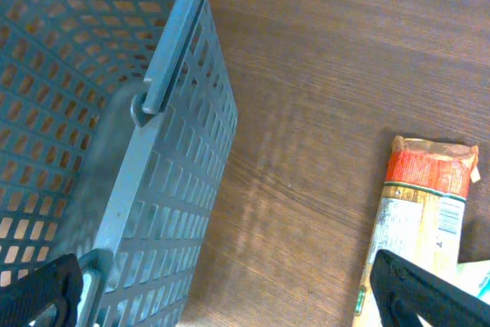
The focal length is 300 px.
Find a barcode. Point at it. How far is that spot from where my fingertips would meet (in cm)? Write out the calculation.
Where the fingertips would meet: at (225, 268), depth: about 9.5 cm
Barcode: at (452, 205), depth: about 32.9 cm
Forward = object depth - fingertip depth = 32.9 - 9.5 = 23.4 cm
Right of the fingertips: about 25.3 cm
Down from the fingertips: about 1.3 cm
Distance = sqrt(forward^2 + right^2 + down^2) = sqrt(23.4^2 + 25.3^2 + 1.3^2) = 34.5 cm
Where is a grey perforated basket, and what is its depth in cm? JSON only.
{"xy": [65, 181], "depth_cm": 45.1}
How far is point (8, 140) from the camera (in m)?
0.344
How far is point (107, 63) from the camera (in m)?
0.450
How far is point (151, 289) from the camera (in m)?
0.231
